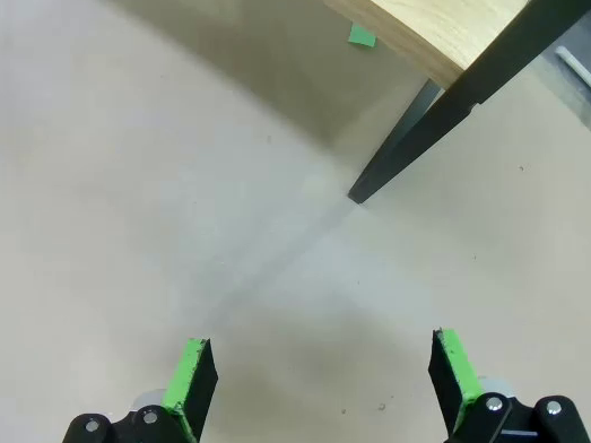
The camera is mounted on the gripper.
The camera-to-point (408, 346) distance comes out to 10.1 in.
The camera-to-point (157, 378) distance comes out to 9.3 in.
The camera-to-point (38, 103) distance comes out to 10.0 in.
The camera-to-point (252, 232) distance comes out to 10.1 in.
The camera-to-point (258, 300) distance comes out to 9.9 in.
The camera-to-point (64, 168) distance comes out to 9.8 in.
